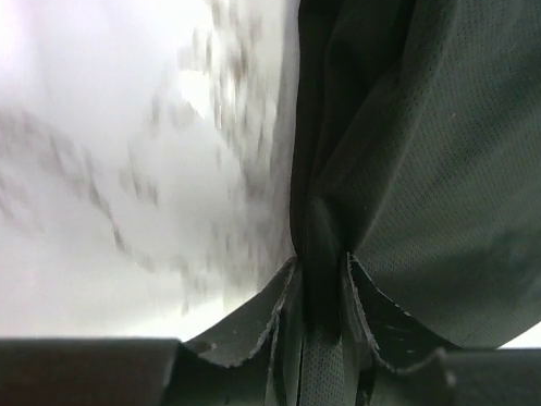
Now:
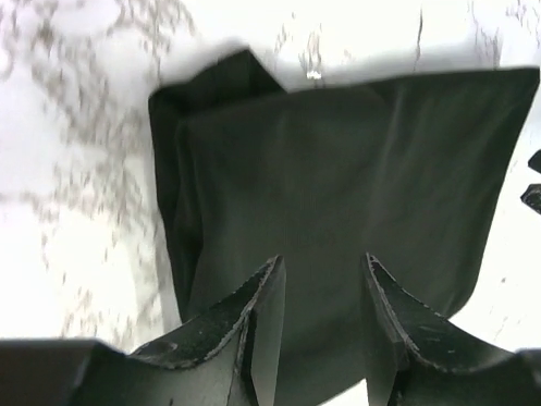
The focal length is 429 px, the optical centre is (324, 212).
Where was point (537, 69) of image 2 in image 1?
out of view
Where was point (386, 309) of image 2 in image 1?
on the gripper
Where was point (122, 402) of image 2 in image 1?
on the gripper
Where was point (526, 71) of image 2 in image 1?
out of view
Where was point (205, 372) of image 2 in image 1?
on the gripper
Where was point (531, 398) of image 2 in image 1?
on the gripper
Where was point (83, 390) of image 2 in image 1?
on the gripper
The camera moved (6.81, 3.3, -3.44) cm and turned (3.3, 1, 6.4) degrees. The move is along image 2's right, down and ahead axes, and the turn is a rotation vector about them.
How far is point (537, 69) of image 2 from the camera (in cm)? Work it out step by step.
Match in image 1: out of view, so can't triangulate
Estimated depth ~ 26.7 cm
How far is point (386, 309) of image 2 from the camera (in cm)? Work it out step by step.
Match in image 1: it moves with the camera, so can't triangulate
Estimated depth ~ 9.6 cm
